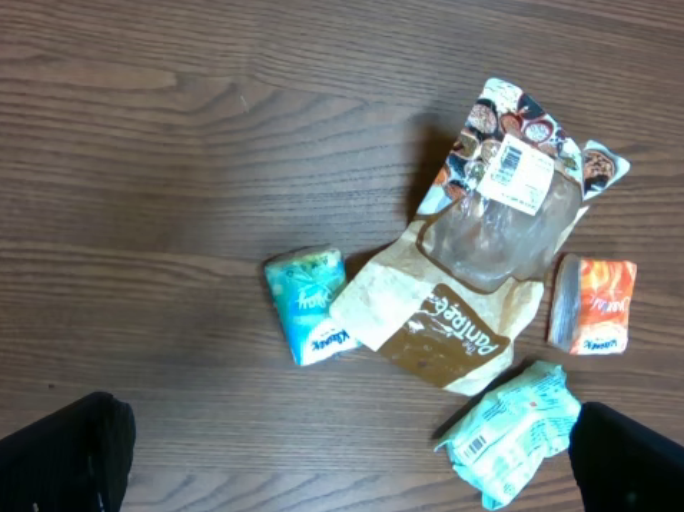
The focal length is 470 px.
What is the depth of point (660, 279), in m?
0.40
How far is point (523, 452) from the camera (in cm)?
36.2
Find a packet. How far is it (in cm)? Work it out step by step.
Location: (513, 432)
Edge pixels: (464, 479), (564, 384)
Span in pixels = sqrt((564 - 464)^2 + (479 - 384)^2) = 138 px
Real span ≈ 10.9 cm
Distance = focal length * real span / span in pixels = 470 * 10.9 / 138 = 37.1 cm
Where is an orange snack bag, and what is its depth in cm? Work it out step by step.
Location: (593, 293)
Edge pixels: (585, 354), (597, 260)
Span in pixels = sqrt((597 - 585)^2 + (354 - 260)^2) = 95 px
Real span ≈ 7.3 cm
Distance = focal length * real span / span in pixels = 470 * 7.3 / 95 = 36.1 cm
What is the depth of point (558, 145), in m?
0.30
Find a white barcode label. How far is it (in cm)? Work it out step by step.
Location: (520, 170)
Edge pixels: (505, 203), (533, 148)
Span in pixels = sqrt((533 - 505)^2 + (203 - 148)^2) = 62 px
Real span ≈ 3.8 cm
Distance = focal length * real span / span in pixels = 470 * 3.8 / 62 = 28.8 cm
